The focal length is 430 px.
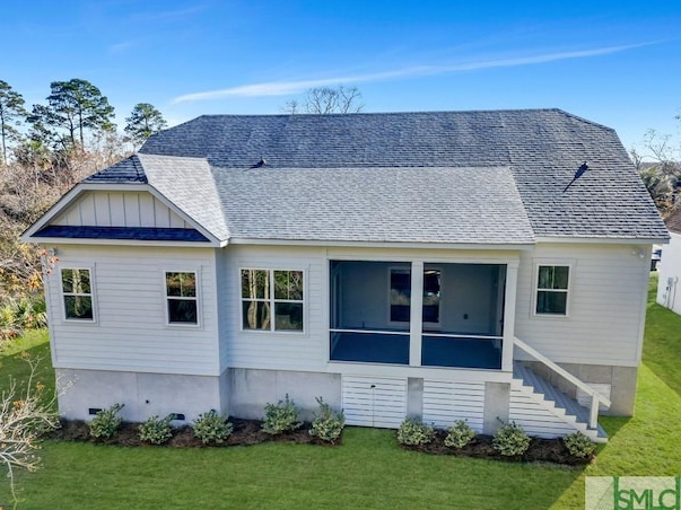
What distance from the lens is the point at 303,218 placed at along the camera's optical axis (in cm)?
1120

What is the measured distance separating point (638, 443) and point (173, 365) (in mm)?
11600

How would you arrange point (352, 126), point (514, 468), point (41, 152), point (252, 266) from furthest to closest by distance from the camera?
1. point (41, 152)
2. point (352, 126)
3. point (252, 266)
4. point (514, 468)

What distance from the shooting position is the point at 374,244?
398 inches

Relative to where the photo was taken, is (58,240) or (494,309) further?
(494,309)

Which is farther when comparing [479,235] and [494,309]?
[494,309]

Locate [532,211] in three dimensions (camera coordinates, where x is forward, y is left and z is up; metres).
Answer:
(11.60, -5.26, 1.19)

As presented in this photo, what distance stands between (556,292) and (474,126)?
22.9ft

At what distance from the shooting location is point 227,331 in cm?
1123

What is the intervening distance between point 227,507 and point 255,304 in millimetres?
4620

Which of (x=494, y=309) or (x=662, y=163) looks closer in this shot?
(x=494, y=309)

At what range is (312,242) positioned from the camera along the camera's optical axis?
1031cm

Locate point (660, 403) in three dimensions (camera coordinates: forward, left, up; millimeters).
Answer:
(12129, -9219, -4284)

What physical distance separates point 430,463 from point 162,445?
6.49 m

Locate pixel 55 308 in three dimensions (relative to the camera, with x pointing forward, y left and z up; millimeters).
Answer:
(11159, 7377, -1393)

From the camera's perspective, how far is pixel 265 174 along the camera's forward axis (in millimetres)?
13872

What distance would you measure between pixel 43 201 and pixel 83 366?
54.6ft

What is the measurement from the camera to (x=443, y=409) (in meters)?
10.8

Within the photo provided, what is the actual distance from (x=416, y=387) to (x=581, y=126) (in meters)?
10.7

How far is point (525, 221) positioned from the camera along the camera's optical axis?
34.4 ft

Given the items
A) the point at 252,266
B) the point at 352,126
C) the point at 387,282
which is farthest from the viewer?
the point at 352,126

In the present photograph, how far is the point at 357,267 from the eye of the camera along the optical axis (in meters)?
13.7

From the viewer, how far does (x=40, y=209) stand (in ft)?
76.3
